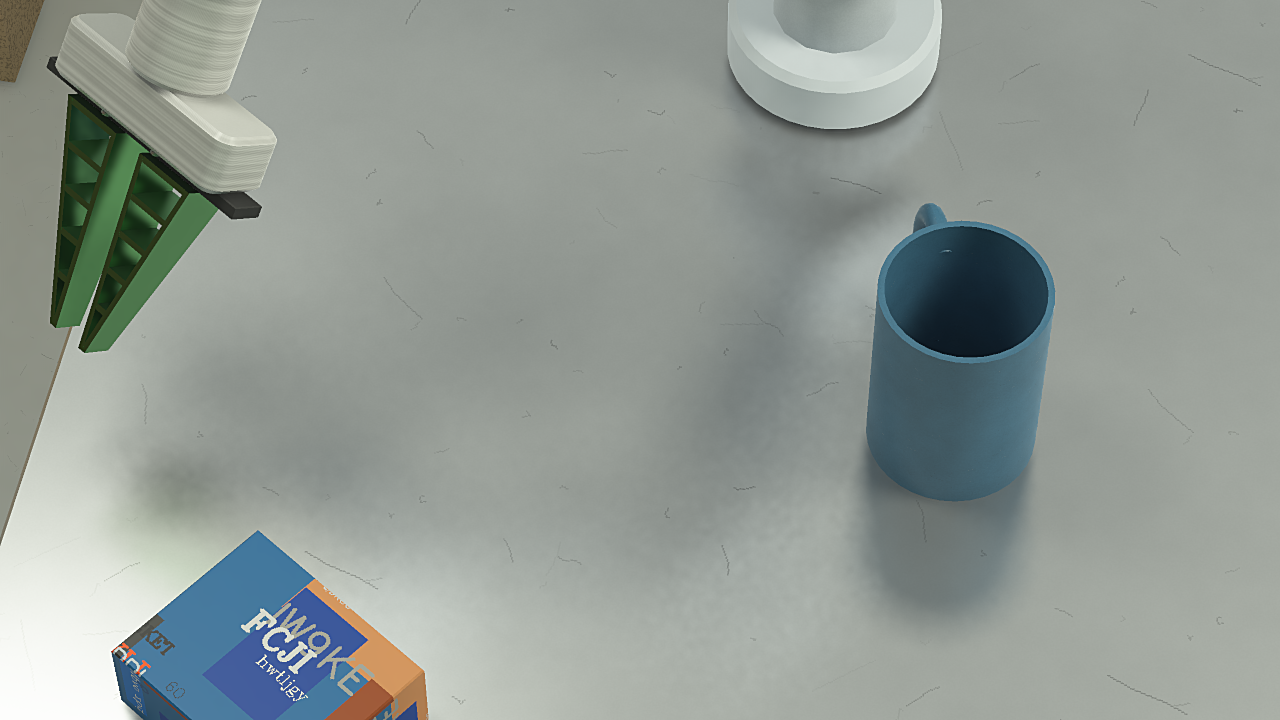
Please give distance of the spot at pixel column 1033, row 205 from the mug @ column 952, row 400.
It comes to 0.19m.
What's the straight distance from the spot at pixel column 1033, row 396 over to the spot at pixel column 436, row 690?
Close to 0.29m.
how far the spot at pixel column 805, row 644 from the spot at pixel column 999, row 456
0.12m
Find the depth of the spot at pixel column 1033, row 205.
I'd estimate 1.88m.
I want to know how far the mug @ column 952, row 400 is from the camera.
About 1.72m from the camera.
